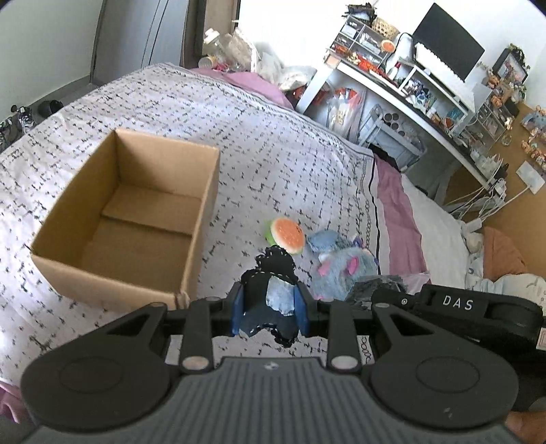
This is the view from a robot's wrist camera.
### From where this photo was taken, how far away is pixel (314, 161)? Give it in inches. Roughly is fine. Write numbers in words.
twenty-two inches

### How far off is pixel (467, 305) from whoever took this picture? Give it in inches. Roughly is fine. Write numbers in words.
four inches

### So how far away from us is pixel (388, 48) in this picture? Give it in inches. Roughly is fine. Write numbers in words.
twenty-nine inches

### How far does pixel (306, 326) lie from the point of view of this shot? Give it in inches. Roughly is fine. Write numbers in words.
four inches

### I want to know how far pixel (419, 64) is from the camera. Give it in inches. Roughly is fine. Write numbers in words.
twenty-eight inches

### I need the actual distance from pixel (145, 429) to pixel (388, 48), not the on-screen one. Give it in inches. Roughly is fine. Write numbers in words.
forty-five inches

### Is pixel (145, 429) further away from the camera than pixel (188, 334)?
no

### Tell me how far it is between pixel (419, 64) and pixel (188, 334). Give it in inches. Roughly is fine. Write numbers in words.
forty-three inches

